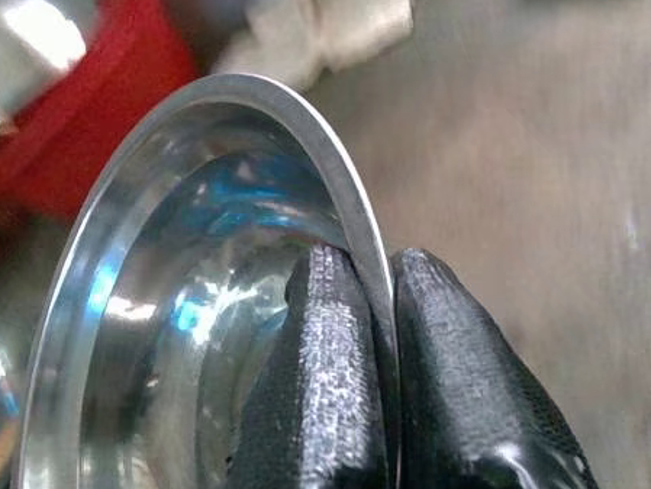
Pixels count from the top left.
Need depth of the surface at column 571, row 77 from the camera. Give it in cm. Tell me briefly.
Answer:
The range from the camera to the surface at column 571, row 77 is 25.1 centimetres.
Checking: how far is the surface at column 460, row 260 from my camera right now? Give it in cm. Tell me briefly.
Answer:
From the lens, the surface at column 460, row 260 is about 22.8 centimetres away.
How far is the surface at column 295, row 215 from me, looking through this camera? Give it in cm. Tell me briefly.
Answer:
In camera coordinates, the surface at column 295, row 215 has a depth of 15.6 centimetres.
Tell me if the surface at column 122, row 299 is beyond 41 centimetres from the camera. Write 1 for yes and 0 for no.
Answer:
0
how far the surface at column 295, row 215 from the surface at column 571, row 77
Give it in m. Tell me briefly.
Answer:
The surface at column 295, row 215 and the surface at column 571, row 77 are 0.161 metres apart.
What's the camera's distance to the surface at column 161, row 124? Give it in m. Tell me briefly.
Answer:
The estimated depth of the surface at column 161, row 124 from the camera is 0.161 metres.
